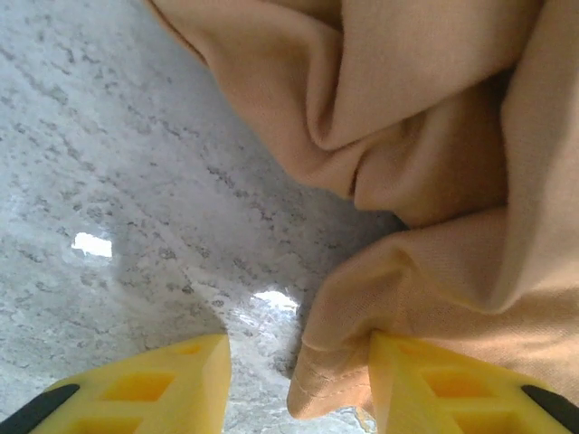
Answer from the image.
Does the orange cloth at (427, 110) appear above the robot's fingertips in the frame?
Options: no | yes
yes
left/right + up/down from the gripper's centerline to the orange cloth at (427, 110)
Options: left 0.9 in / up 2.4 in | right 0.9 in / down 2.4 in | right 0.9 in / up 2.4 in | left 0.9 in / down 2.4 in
right 0.9 in / up 2.4 in
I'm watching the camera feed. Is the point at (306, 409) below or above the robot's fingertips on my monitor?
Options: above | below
below
